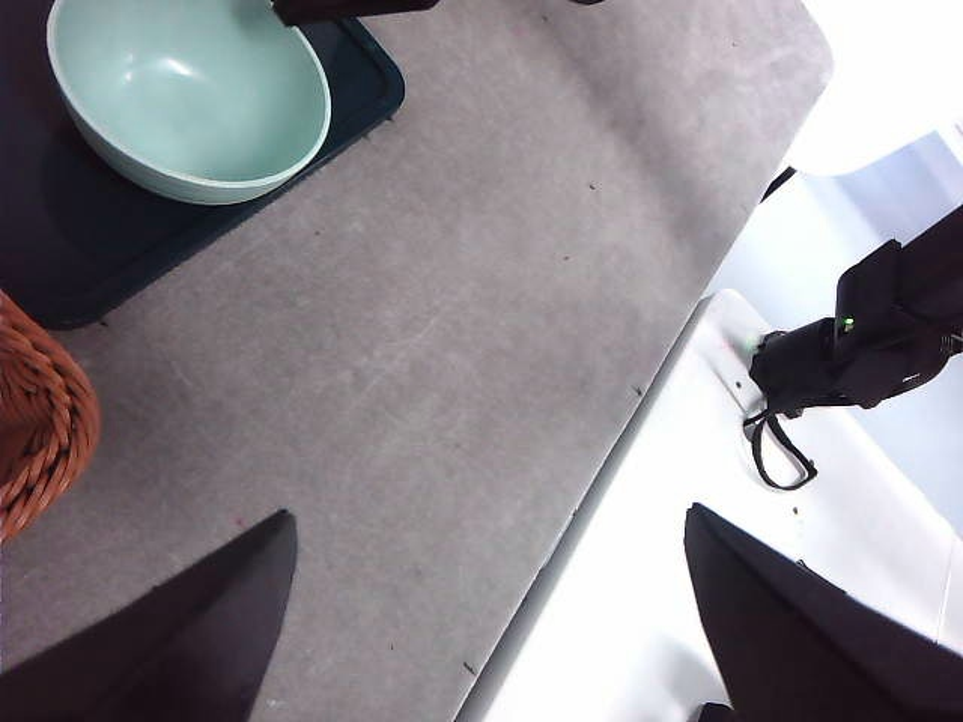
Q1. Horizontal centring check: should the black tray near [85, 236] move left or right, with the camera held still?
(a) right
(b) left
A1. a

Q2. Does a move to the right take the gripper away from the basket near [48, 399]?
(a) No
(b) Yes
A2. b

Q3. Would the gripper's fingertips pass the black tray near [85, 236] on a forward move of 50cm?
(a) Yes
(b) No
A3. a

